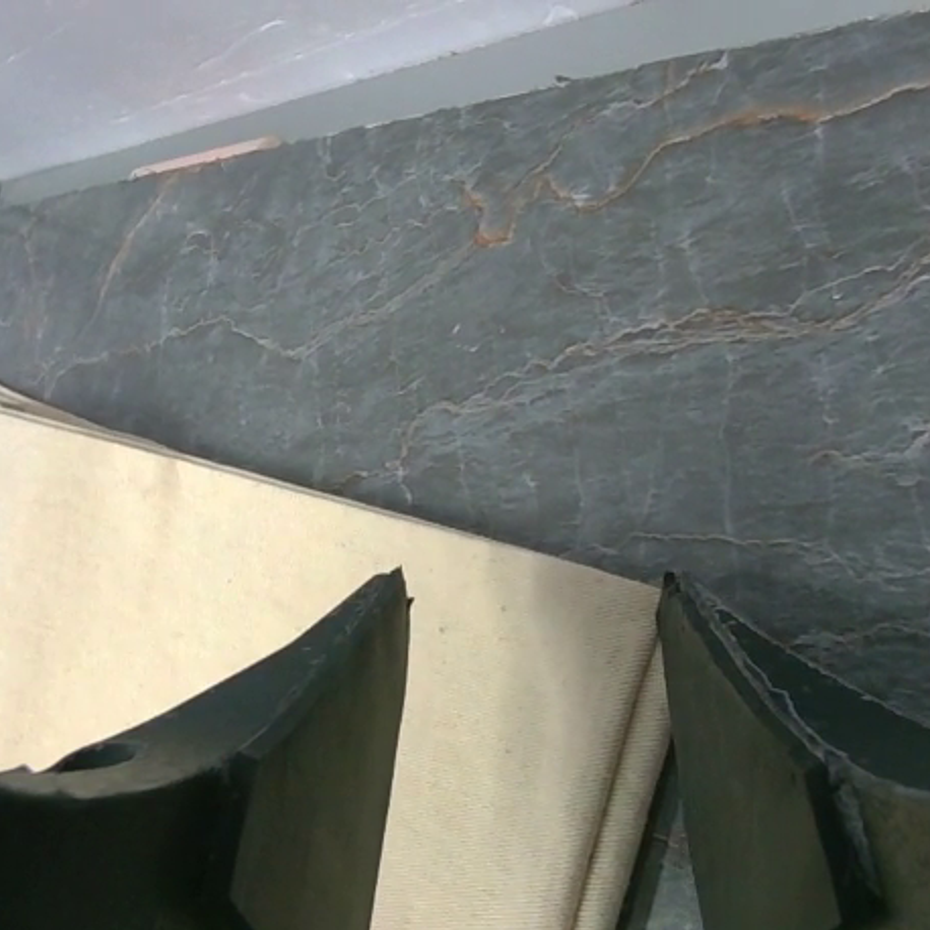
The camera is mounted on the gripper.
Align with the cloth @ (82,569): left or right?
left
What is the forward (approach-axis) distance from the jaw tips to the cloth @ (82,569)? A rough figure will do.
8 cm
